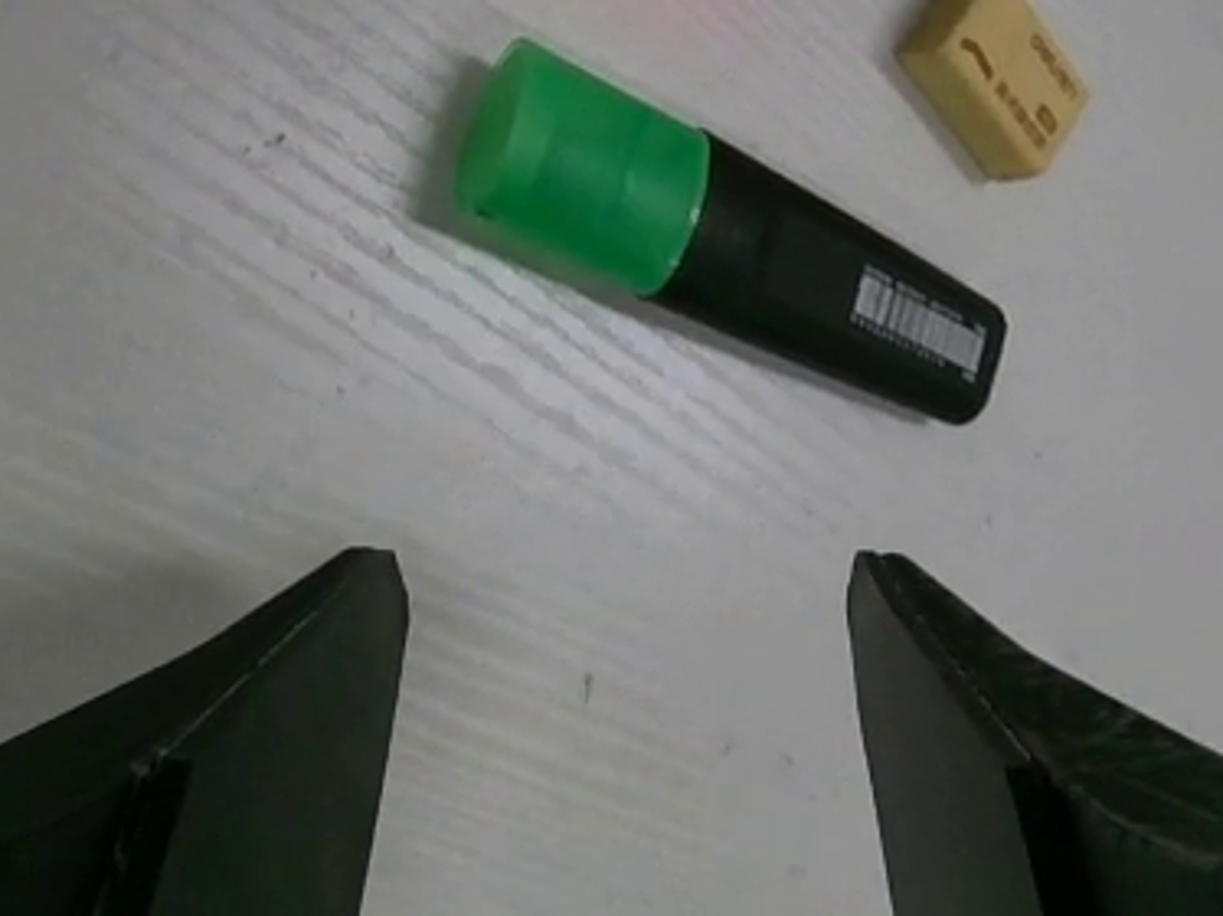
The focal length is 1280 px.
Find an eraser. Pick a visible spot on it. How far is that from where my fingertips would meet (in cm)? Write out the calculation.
Where the fingertips would meet: at (622, 577), depth ≈ 14.9 cm
Eraser: at (992, 70), depth ≈ 22.3 cm
Ahead = object depth − fingertip depth = 22.3 − 14.9 = 7.4 cm
Right of the fingertips ≈ 6.2 cm
Down from the fingertips ≈ -8.0 cm
Total distance = √(ahead² + right² + down²) = √(7.4² + 6.2² + (-8.0)²) = 12.5 cm
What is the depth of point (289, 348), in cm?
17.2
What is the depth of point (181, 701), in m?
0.097
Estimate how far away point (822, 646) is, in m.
0.226
